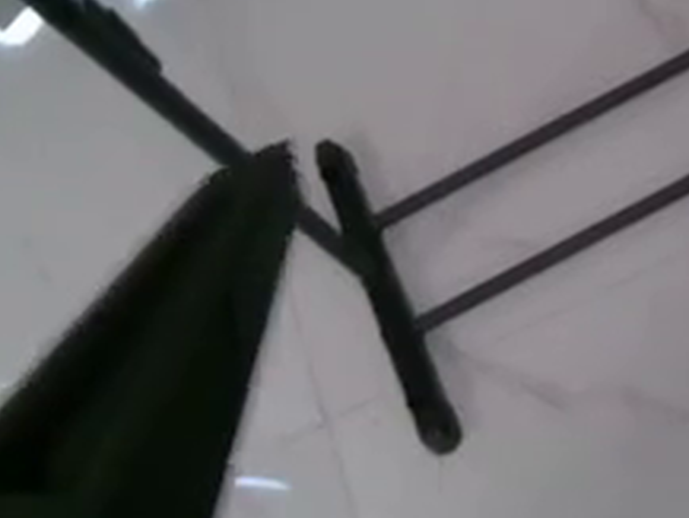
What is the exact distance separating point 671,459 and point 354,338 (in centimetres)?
37.2

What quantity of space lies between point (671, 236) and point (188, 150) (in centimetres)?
61.5

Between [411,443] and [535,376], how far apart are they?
0.15 meters

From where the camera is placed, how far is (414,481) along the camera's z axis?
3.544 feet

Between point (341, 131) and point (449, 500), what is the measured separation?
465 mm

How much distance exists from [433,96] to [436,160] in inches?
3.38

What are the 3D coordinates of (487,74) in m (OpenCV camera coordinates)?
(0.171, -0.220, 1.221)

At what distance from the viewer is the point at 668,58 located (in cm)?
113.3

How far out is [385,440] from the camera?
1.11 metres

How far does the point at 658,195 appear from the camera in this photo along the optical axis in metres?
1.08

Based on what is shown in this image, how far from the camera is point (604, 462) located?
39.55 inches

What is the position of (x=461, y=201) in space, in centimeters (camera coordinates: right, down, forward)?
(13.5, -6.5, 117.5)

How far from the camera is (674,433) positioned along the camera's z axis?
0.98 metres

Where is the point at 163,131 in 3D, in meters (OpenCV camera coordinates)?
(-0.218, -0.161, 1.371)

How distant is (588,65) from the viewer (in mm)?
1171

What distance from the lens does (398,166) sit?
48.17 inches

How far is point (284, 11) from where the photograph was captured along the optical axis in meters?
1.37
